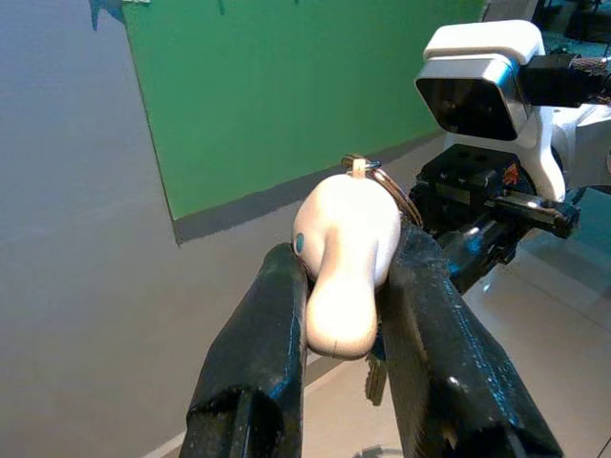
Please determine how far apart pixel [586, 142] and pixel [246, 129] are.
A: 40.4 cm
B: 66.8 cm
A
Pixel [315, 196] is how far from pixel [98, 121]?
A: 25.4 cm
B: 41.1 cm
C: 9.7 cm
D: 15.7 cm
B
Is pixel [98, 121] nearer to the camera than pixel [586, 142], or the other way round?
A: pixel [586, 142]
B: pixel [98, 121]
A
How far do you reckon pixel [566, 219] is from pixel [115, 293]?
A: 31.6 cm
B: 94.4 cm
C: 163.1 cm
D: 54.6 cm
D
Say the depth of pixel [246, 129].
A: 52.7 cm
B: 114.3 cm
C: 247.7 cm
A
